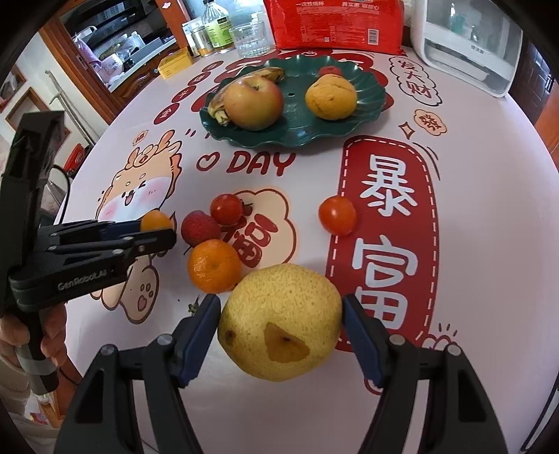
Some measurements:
Q1. From this vantage point, how far off is pixel (x=137, y=363)?
A1. roughly 6.1 centimeters

Q2. I'd like the distance from the camera to pixel (x=341, y=169).
A2. roughly 18.7 centimeters

Q3. How far is pixel (x=270, y=108) from where the picture was taken?
A3. roughly 18.8 centimeters

